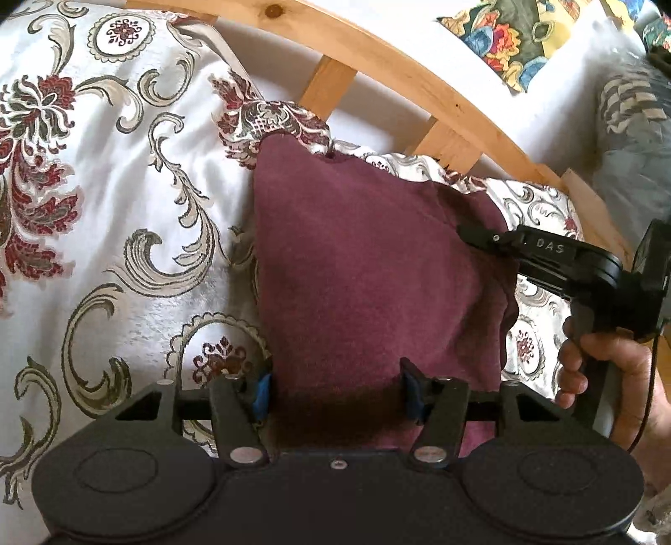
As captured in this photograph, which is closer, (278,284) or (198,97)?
(278,284)

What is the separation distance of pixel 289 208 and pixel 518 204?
0.42 meters

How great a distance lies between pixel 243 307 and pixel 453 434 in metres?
0.16

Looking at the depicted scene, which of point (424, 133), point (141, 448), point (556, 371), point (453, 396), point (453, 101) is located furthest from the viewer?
point (424, 133)

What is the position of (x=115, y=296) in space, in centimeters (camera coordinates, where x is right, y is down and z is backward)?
(-13.0, 0.5, -14.8)

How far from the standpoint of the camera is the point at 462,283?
201mm

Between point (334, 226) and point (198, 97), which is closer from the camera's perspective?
point (334, 226)

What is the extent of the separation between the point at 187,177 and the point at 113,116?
3.46 inches

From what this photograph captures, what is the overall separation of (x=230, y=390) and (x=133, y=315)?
3.98 inches

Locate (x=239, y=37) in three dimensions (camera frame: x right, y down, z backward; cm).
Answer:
(-12.1, -30.2, -27.2)

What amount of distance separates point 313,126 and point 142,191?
227 mm

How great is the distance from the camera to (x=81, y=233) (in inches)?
5.73

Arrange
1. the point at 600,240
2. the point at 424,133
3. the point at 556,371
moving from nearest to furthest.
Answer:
the point at 556,371 < the point at 424,133 < the point at 600,240

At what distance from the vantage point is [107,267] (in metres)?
0.15

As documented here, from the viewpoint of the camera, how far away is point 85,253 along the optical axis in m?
0.14

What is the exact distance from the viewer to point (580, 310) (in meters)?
0.19

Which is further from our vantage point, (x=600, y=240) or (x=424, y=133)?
(x=600, y=240)

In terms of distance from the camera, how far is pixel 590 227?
1.649 feet

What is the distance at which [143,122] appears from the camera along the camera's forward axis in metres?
0.20

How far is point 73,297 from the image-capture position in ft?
0.43

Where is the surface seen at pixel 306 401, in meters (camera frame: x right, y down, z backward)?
(-0.014, 0.049, -0.130)

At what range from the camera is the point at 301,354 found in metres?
0.14

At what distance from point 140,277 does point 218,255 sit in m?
0.06
